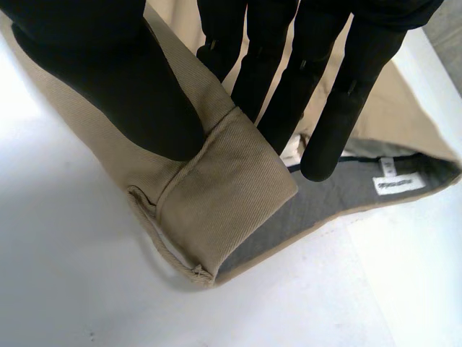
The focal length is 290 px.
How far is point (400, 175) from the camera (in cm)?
28.1
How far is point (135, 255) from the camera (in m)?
0.135
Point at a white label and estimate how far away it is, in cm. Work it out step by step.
Pixel: (401, 183)
Edge pixels: (398, 175), (400, 192)
Span in pixels = √((400 - 398)² + (192 - 175)²) = 17 px
Physical span ≈ 1.7 cm
Depth = focal length × physical span / span in pixels = 290 × 1.7 / 17 = 29.0 cm
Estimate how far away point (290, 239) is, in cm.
18.7
